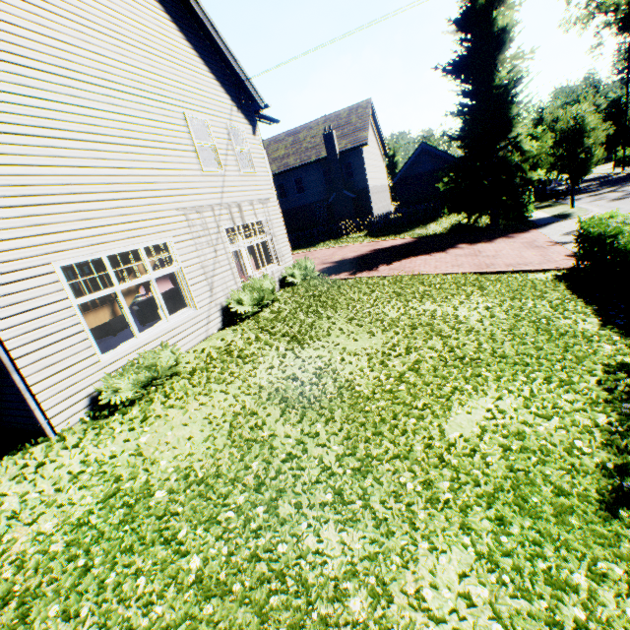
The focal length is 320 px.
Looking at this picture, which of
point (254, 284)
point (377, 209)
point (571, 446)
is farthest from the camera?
point (377, 209)

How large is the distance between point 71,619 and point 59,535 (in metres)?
1.09

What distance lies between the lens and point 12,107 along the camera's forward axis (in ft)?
17.7

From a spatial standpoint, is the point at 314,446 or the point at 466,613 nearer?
the point at 466,613

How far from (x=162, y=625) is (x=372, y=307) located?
8.22m

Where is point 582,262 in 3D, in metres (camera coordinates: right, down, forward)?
(8.97, -1.77, 10.57)

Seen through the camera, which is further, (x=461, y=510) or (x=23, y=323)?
(x=23, y=323)

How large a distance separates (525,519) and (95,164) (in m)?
9.19

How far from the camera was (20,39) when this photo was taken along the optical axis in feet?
18.3

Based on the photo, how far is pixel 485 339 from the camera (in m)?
7.00

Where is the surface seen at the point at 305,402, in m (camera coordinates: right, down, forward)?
(-0.17, 1.59, 5.76)

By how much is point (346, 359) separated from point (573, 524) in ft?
14.3

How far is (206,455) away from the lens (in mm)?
4812

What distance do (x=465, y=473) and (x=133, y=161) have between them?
29.4 feet

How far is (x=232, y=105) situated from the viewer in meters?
11.1

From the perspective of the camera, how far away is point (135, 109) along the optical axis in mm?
7551

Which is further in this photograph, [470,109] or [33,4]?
[470,109]

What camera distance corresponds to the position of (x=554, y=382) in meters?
5.44

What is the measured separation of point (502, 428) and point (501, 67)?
22454mm

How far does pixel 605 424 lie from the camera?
4.43m

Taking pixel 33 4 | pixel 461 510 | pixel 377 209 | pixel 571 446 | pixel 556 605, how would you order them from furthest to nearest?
pixel 377 209
pixel 33 4
pixel 571 446
pixel 461 510
pixel 556 605

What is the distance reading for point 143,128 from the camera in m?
7.70

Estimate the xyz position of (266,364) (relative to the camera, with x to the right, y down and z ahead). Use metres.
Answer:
(-1.08, 1.10, 6.97)
